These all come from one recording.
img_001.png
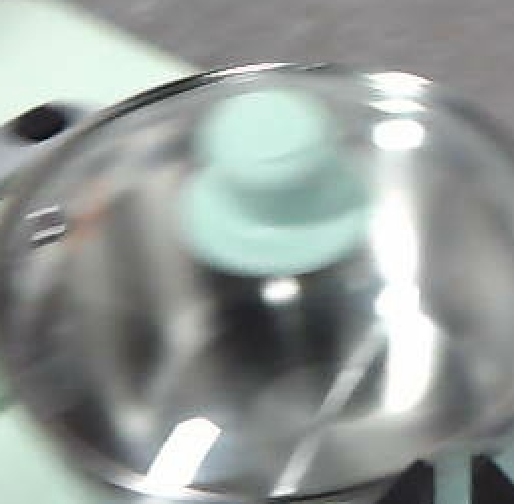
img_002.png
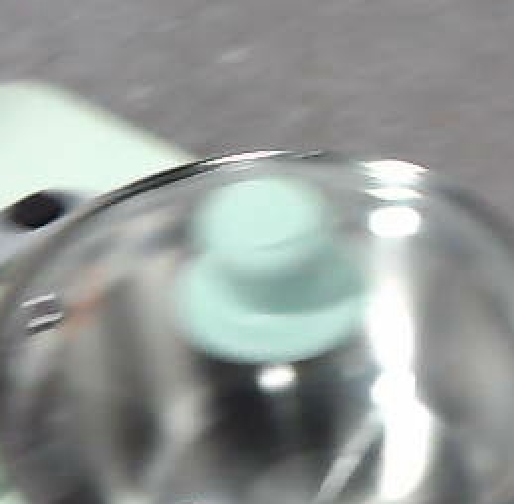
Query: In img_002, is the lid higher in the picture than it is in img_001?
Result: no
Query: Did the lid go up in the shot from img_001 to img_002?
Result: no
